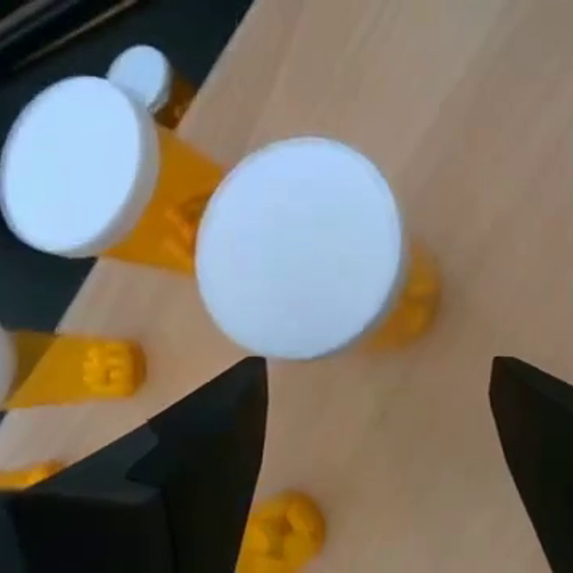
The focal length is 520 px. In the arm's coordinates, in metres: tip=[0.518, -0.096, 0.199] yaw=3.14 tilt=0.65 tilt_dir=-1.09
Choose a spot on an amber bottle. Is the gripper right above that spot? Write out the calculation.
Amber bottle: pixel (301, 245)
Going straight down, the gripper lands at: (428, 386)
Offset right in the image ≈ -0.012 m
Offset up in the image ≈ 0.025 m
Image right, in the arm's axes = (cos(yaw), sin(yaw)) = (cos(3.14), sin(3.14)) = (-1.000, 0.002)
Image up, in the arm's axes = (-sin(yaw), cos(yaw)) = (-0.002, -1.000)
Move = offset right * image right + offset up * image up = -0.012 * (-1.000, 0.002) + 0.025 * (-0.002, -1.000) = (0.012, -0.025) m
Goal = tip + move = (0.518, -0.096) + (0.012, -0.025) = (0.530, -0.121) m
Distance to move = sqrt(0.012^2 + (-0.025)^2) = 0.028 m
Lined up (within 0.02 m)? 0.028 >= 0.02, so no
